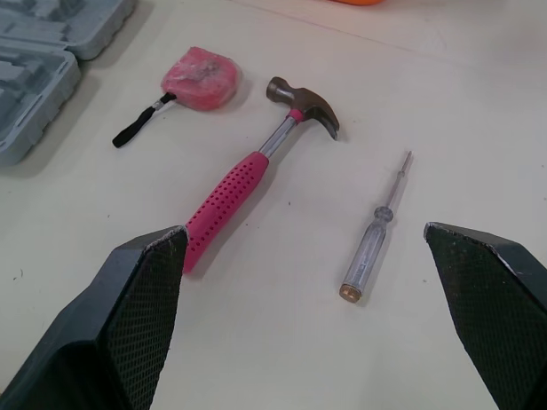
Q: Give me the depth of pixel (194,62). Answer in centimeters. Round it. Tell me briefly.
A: It's about 31 cm away.
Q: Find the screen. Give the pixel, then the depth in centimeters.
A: The camera can't see the screen from here.
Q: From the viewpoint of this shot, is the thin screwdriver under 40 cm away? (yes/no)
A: yes
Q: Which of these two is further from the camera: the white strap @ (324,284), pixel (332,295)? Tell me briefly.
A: This photo doesn't show any white strap.
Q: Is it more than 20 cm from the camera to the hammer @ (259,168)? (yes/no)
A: yes
